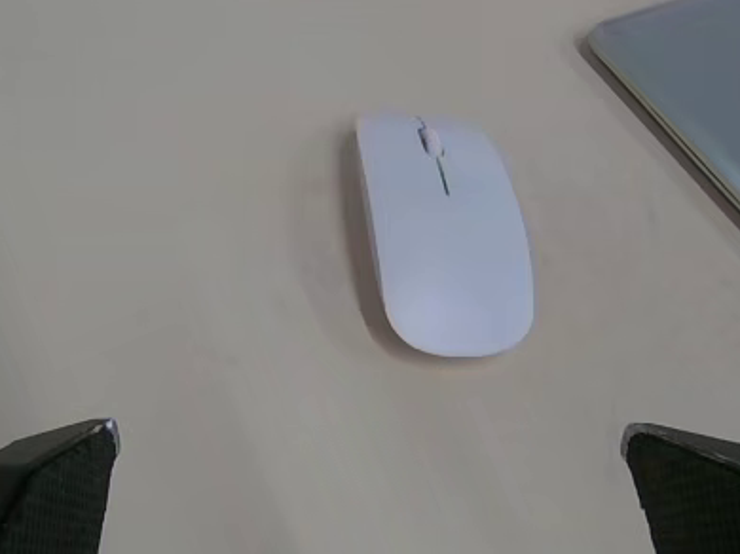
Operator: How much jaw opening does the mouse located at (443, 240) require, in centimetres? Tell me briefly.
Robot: The mouse located at (443, 240): about 5.7 centimeters.
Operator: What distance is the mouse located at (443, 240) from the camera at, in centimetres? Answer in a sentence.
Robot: The depth is 25.9 centimeters.
